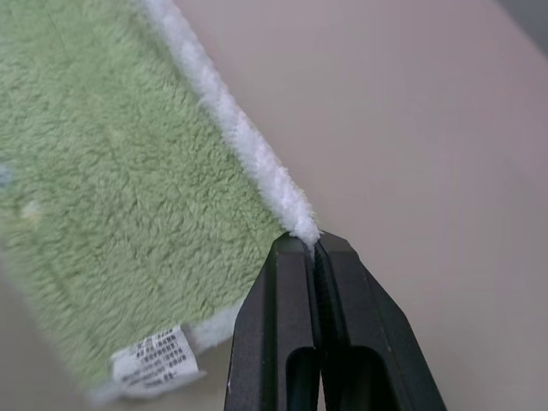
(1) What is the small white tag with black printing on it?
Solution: A fabric care label
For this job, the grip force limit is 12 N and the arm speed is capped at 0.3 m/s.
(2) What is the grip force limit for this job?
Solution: The grip force limit is 12 N.
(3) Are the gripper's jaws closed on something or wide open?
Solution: The jaws are closed on the edge of the cloth.
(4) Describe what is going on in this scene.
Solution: A black gripper is pinching the white edge of a fluffy green cloth near one corner. The cloth has a white printed tag and is seen against a plain, pale surface.
(5) Hey, which is nearer the camera, the printed label at pixel (157, 355) or the point at (250, 337)?
Solution: the point at (250, 337)
